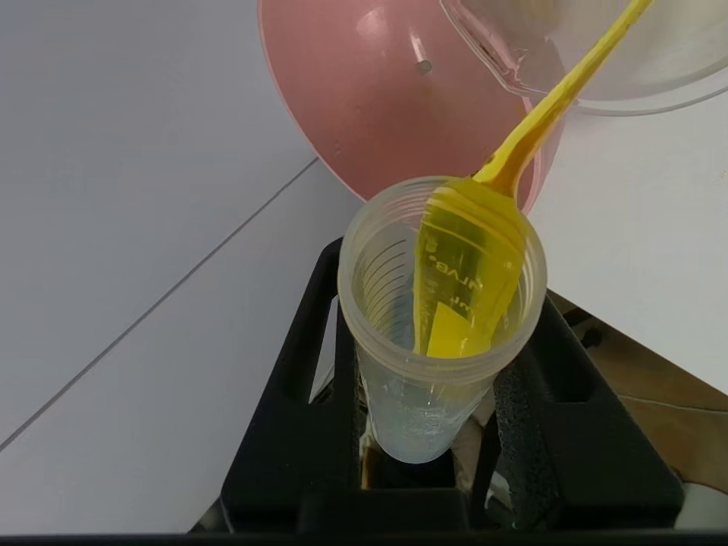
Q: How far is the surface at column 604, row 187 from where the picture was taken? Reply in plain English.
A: The estimated depth of the surface at column 604, row 187 from the camera is 26.4 cm.
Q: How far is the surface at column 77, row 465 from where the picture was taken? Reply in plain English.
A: The estimated depth of the surface at column 77, row 465 from the camera is 37.7 cm.
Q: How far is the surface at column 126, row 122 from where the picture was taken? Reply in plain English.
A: The estimated depth of the surface at column 126, row 122 from the camera is 27.1 cm.
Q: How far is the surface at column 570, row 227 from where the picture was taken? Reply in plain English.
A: The estimated depth of the surface at column 570, row 227 from the camera is 30.4 cm.
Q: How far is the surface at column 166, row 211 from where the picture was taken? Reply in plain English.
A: The estimated depth of the surface at column 166, row 211 from the camera is 33.1 cm.
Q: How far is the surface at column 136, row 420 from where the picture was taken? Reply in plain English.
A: The estimated depth of the surface at column 136, row 420 from the camera is 40.8 cm.
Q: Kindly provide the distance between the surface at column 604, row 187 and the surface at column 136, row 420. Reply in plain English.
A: From the surface at column 604, row 187 to the surface at column 136, row 420 it is 39.0 cm.
